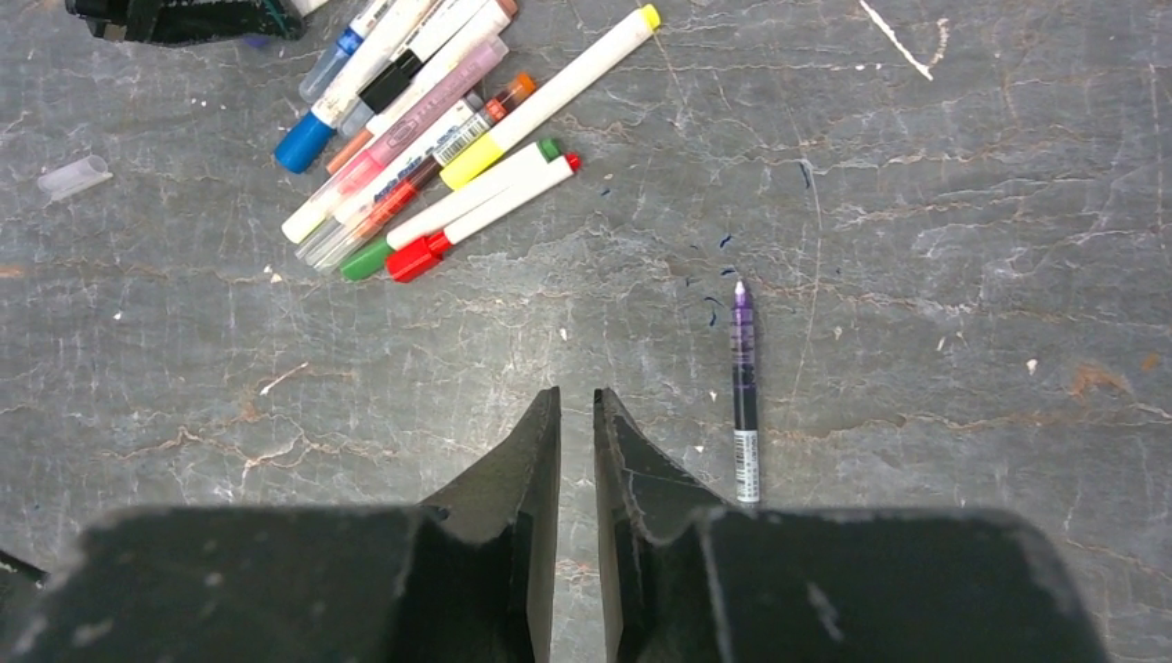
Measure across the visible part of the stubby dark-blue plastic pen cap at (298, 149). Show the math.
Physical span ≈ 2.9 cm
Edges: (285, 166), (321, 121)
Span in pixels = √((321 - 285)² + (166 - 121)²) = 58 px
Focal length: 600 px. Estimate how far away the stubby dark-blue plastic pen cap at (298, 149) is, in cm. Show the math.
Distance from the camera = focal length · physical span / span in pixels = 600 · 2.9 / 58 = 30.0 cm
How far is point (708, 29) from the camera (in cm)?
26.4
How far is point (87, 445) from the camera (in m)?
0.347
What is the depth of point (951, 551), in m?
0.033
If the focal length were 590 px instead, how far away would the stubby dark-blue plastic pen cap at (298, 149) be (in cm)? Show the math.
Distance from the camera = focal length · physical span / span in pixels = 590 · 2.9 / 58 = 29.5 cm
